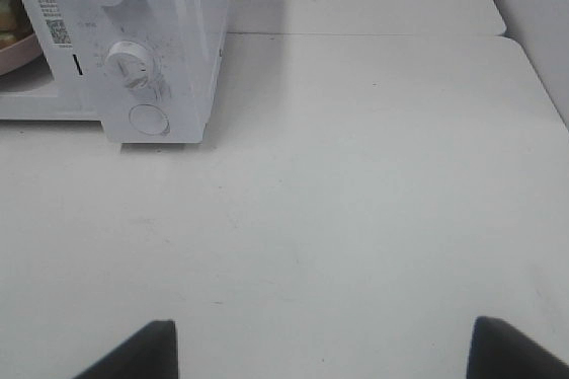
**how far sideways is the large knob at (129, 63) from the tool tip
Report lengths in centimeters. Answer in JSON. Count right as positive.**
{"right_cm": -15.4}

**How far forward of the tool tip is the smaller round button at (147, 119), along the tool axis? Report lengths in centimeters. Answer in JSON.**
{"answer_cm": 39.0}

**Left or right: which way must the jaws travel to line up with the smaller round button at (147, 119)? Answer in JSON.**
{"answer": "left"}

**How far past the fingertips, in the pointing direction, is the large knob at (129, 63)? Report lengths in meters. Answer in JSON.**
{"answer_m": 0.343}

